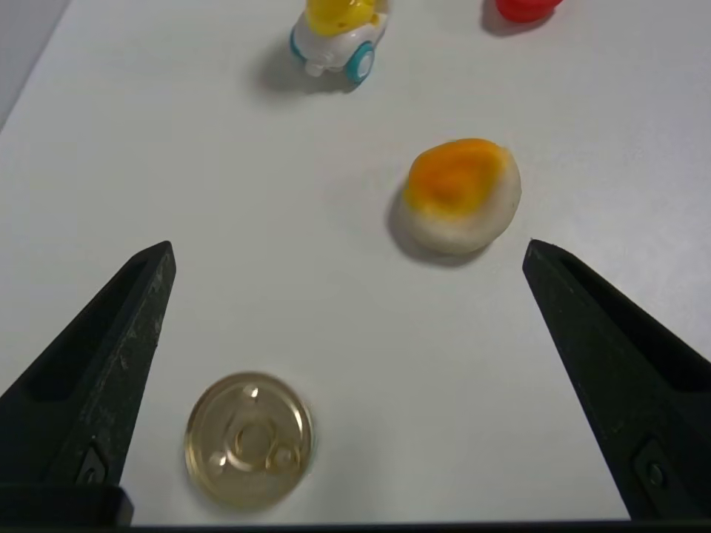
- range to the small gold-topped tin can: 9.2 in
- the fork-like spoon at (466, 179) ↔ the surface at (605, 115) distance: no fork-like spoon in this image
